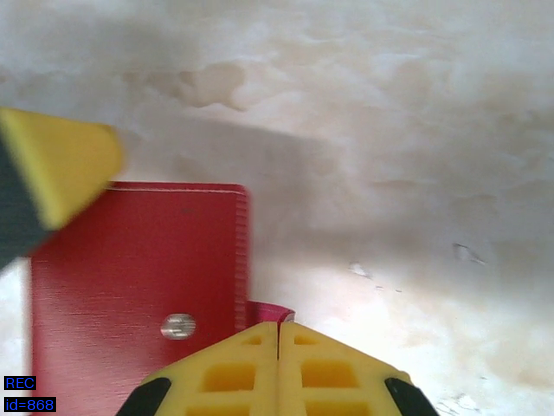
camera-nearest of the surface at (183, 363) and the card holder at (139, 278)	the surface at (183, 363)
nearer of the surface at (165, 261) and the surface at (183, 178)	the surface at (165, 261)
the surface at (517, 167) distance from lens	0.162 m
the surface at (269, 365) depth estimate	0.068 m
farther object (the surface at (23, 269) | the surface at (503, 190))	the surface at (23, 269)
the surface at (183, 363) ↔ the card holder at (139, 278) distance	0.052 m
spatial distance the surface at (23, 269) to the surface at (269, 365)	0.218 m
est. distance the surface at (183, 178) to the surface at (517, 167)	0.172 m
